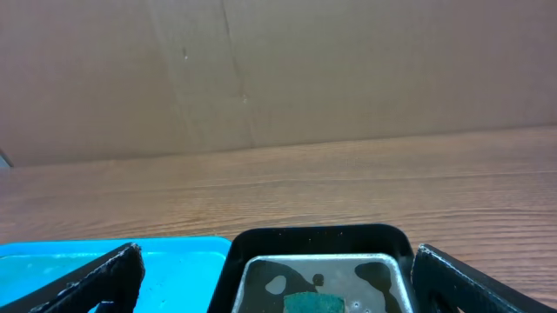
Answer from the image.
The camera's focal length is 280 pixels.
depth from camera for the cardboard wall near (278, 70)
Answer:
approx. 22.6 in
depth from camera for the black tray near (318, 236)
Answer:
approx. 12.8 in
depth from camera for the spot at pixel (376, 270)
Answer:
approx. 11.8 in
